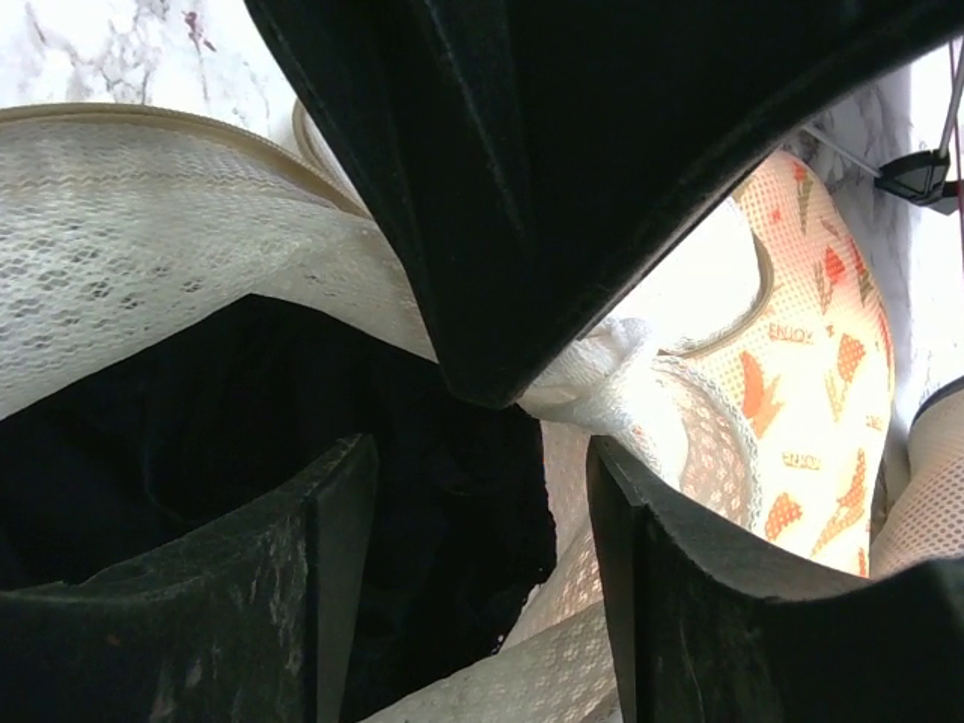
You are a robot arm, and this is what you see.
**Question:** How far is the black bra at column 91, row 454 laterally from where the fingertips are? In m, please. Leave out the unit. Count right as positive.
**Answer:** -0.101

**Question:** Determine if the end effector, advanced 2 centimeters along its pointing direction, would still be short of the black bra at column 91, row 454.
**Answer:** no

